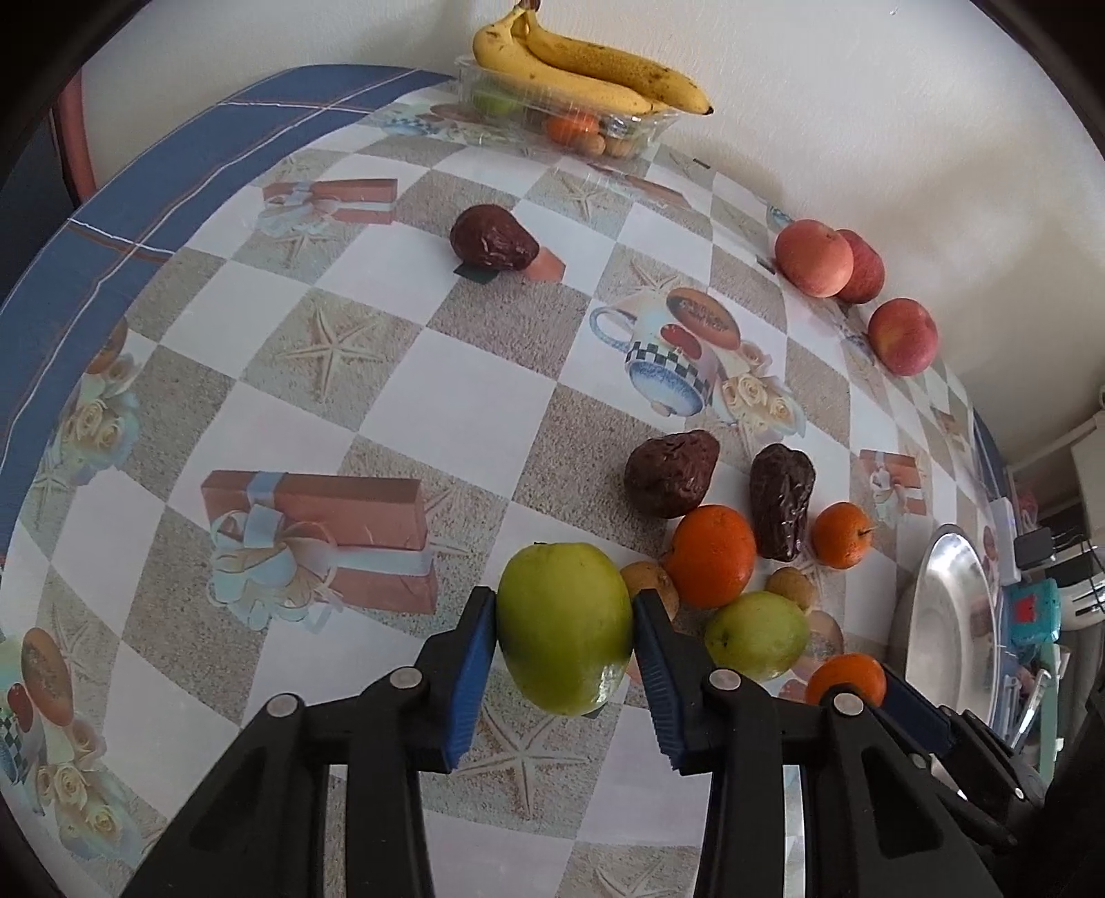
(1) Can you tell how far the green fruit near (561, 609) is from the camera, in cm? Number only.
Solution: 10.2
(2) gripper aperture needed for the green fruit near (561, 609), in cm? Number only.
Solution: 3.5
